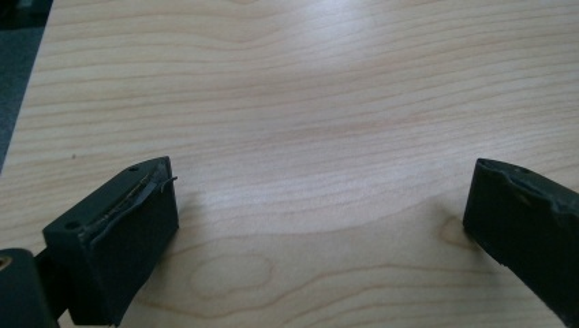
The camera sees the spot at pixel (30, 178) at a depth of 0.105 meters.
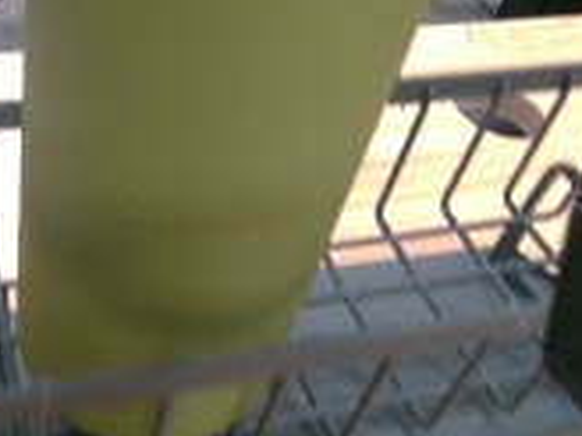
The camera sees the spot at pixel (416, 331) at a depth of 0.171 meters.
